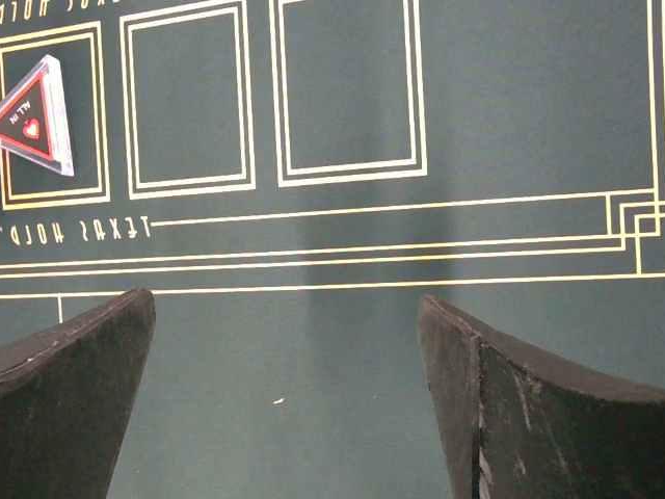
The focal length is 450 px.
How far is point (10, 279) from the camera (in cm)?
28.3
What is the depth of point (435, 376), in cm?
12.7
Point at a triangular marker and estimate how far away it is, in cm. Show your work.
Position in the image: (22, 127)
Edges: (21, 156), (59, 67)
Size in the image = sqrt((59 - 21)**2 + (156 - 67)**2) = 97 px
Real size ~ 5.8 cm
Distance = focal length * real size / size in the image = 450 * 5.8 / 97 = 26.9 cm
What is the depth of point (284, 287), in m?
0.245
